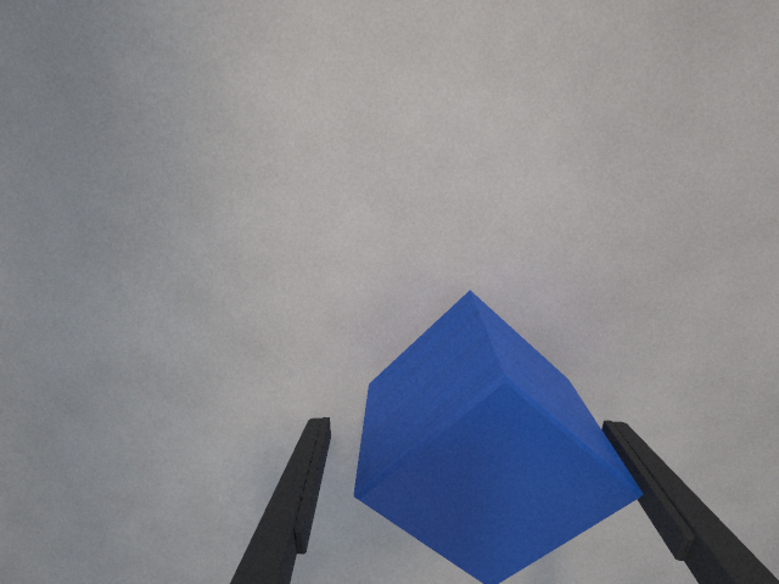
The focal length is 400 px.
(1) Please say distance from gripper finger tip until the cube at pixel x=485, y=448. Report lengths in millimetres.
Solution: 25 millimetres
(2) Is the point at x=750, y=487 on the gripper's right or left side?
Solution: right
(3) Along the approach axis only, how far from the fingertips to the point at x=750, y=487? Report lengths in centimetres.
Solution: 2.2 centimetres
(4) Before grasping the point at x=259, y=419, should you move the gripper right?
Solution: no
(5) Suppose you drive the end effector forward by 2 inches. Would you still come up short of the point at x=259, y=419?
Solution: no
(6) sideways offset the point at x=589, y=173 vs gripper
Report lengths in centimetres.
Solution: right 3.1 centimetres
